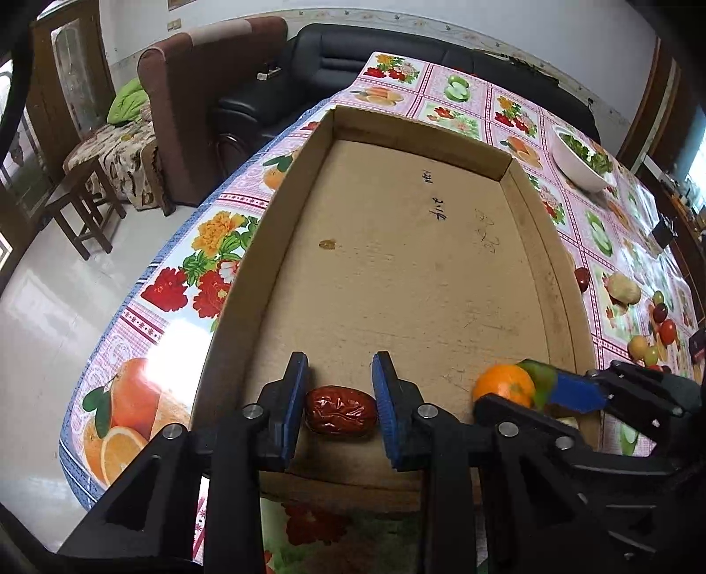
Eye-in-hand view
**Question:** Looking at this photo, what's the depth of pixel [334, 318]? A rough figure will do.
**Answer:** 6 in

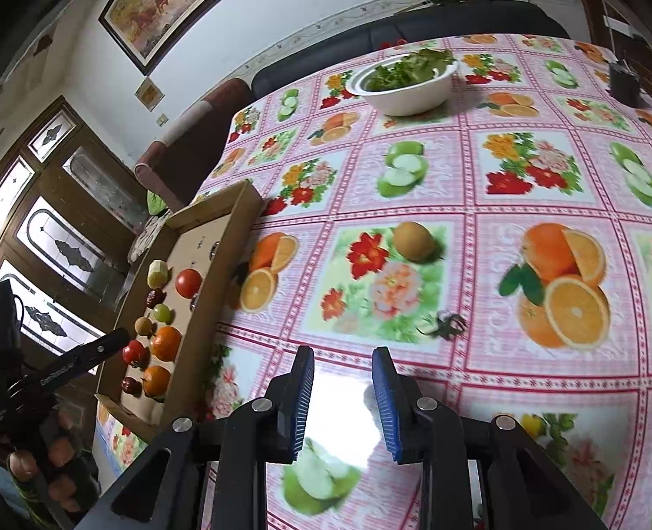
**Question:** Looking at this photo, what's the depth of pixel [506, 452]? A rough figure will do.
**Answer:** 2 in

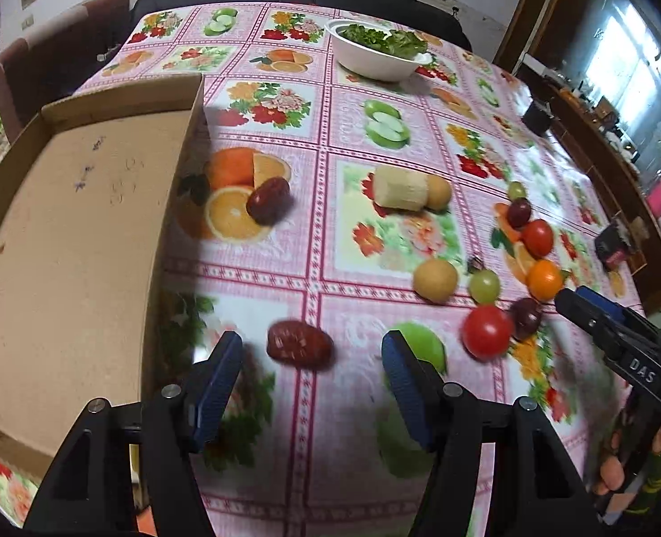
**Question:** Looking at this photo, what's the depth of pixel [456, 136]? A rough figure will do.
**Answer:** 11 in

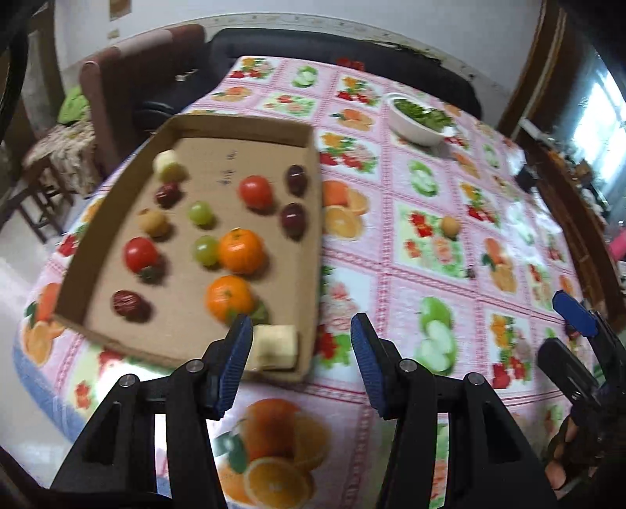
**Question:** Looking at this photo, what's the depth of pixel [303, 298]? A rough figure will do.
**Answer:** 7 in

